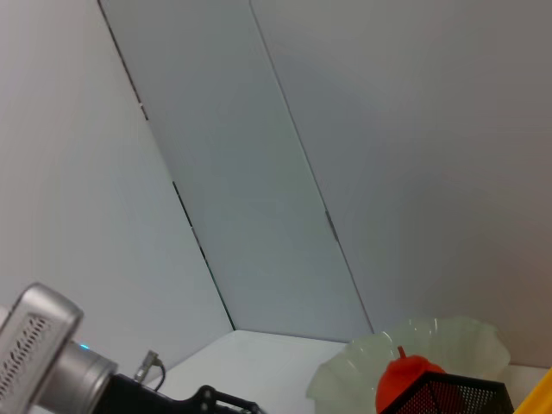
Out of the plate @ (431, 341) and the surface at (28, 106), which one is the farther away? The surface at (28, 106) is deeper.
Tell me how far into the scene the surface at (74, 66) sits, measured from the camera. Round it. 95 centimetres from the camera.
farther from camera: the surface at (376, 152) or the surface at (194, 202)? I think the surface at (194, 202).
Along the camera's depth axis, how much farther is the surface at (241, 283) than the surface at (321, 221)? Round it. It's 25 centimetres farther away.
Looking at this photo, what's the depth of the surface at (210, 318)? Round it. Roughly 106 centimetres from the viewpoint.
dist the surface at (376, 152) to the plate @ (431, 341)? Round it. About 23 centimetres.
